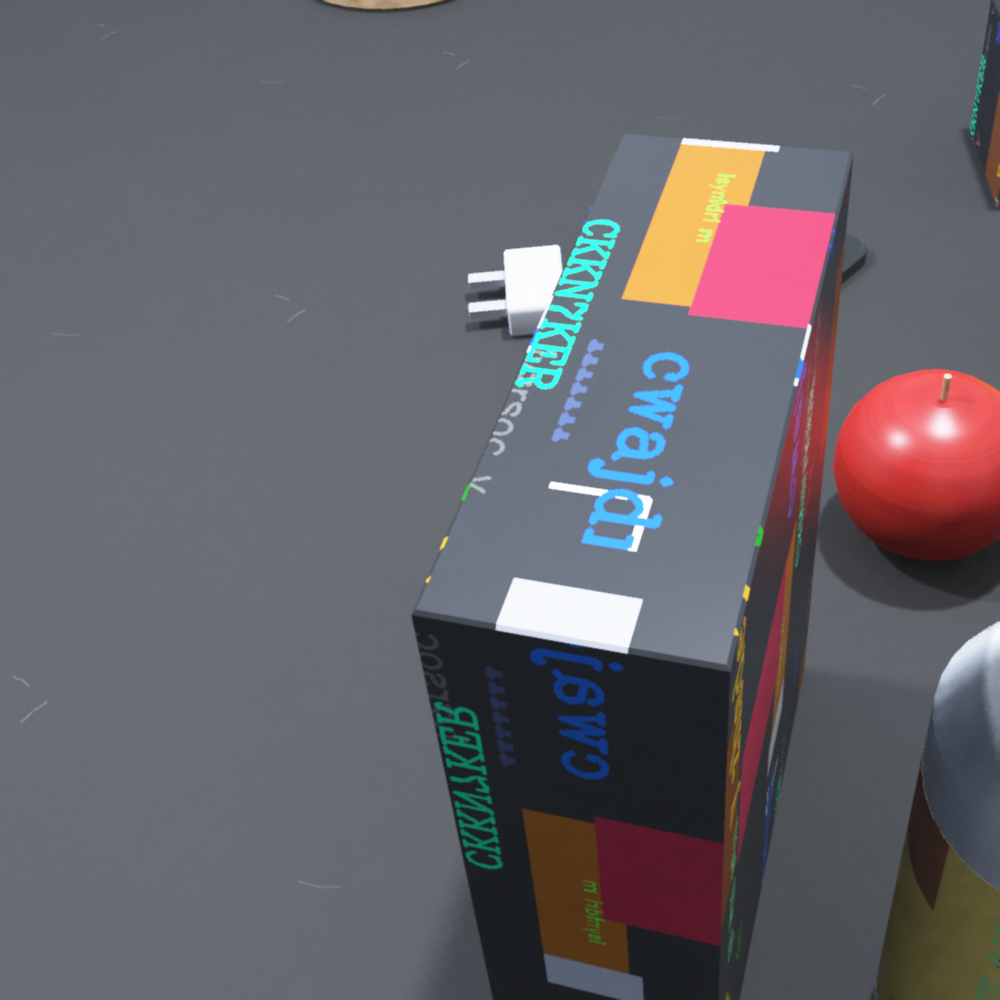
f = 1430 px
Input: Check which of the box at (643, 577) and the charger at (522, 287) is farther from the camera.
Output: charger
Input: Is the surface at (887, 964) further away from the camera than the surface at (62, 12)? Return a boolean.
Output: false
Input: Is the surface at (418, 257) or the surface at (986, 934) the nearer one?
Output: surface at (986, 934)
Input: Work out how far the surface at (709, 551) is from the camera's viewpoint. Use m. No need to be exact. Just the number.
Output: 0.27
